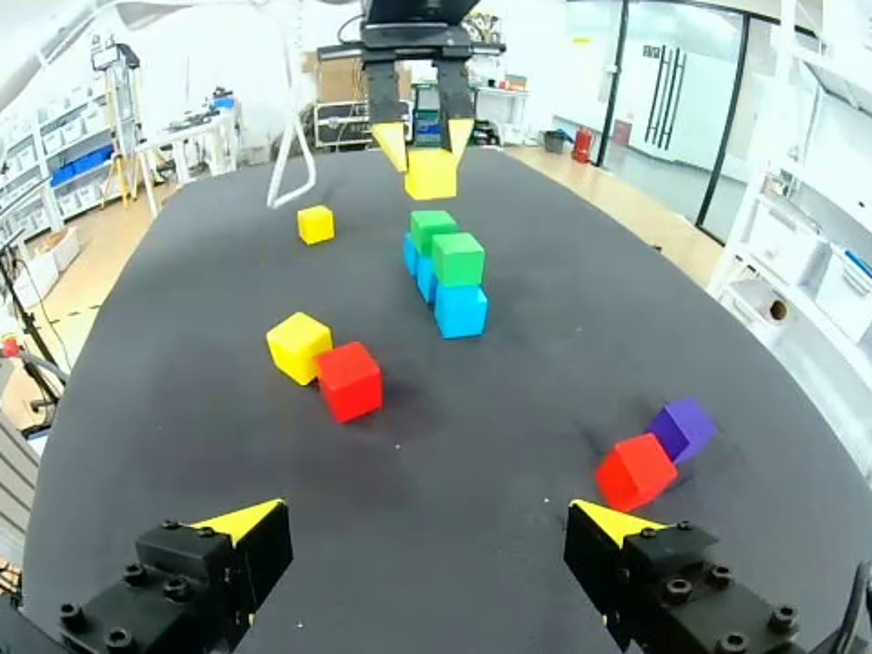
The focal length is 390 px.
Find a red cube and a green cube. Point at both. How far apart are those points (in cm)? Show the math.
Red cube: pixel (347, 371), depth ≈ 20.6 cm
Green cube: pixel (460, 257), depth ≈ 25.0 cm
Offset in the image plane ≈ 10.0 cm
Depth offset = 25.0 − 20.6 = 4.4 cm
Total distance = √(offset in the image plane² + depth offset²) = √(10.0² + 4.4²) = 10.9 cm
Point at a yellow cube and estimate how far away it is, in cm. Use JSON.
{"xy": [298, 338], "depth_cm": 22.2}
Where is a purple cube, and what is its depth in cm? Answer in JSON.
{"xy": [682, 426], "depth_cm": 19.4}
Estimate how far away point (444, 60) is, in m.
0.208
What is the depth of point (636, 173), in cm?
308.5
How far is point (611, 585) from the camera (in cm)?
7.1
